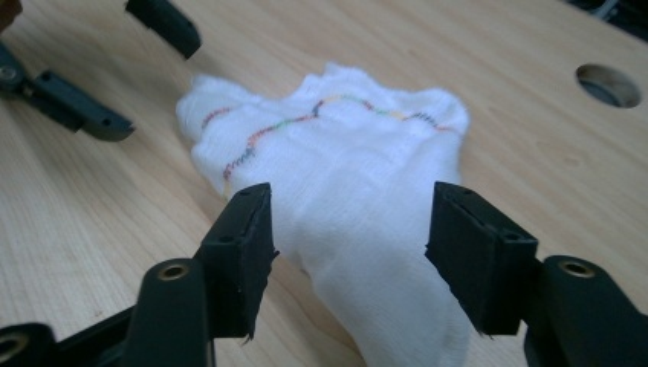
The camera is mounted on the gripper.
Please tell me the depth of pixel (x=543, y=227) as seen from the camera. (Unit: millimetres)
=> 188mm
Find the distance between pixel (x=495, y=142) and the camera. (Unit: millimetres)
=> 217mm
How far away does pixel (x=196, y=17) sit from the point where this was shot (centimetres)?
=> 25.8cm
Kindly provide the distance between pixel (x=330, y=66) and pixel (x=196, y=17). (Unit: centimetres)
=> 11.8cm
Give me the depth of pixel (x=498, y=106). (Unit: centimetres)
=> 23.5cm
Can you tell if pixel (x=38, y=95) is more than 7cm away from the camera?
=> yes
